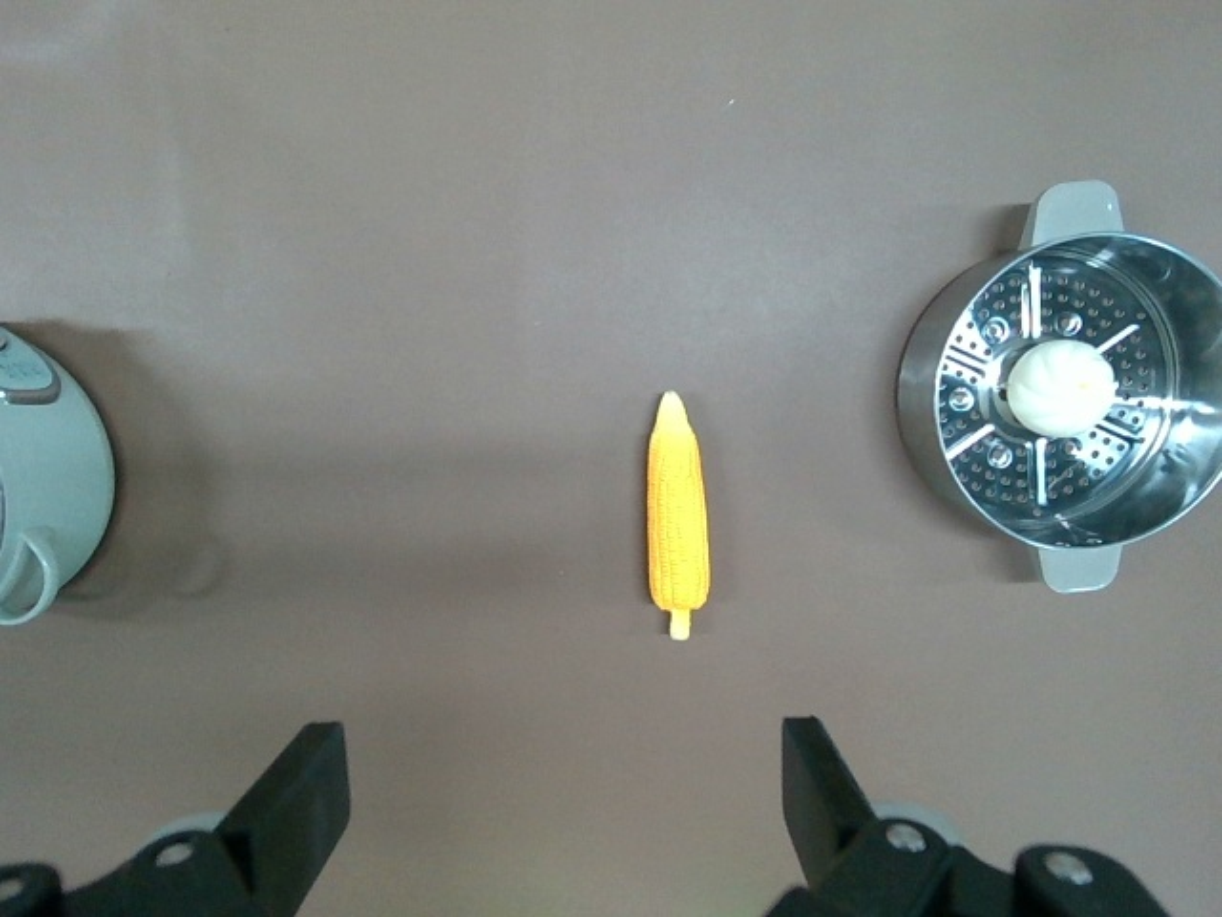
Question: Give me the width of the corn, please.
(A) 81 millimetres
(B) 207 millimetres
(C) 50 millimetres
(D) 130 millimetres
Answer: (C) 50 millimetres

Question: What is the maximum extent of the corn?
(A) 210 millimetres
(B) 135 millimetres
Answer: (A) 210 millimetres

